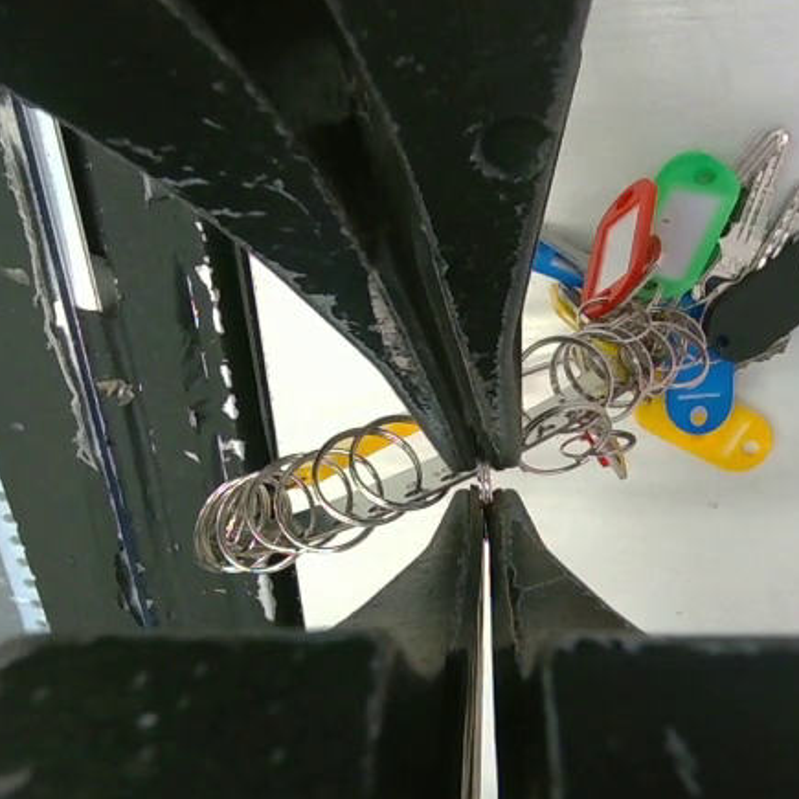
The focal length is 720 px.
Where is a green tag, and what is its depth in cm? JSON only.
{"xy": [697, 186], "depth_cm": 19.6}
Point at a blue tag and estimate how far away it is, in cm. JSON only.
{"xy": [697, 410], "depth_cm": 22.4}
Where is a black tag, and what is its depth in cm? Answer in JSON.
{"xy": [779, 296], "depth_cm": 21.0}
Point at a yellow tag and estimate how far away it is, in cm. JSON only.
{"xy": [739, 447], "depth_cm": 23.6}
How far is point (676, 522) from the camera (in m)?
0.252
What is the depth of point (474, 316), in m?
0.092
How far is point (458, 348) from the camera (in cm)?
9.9
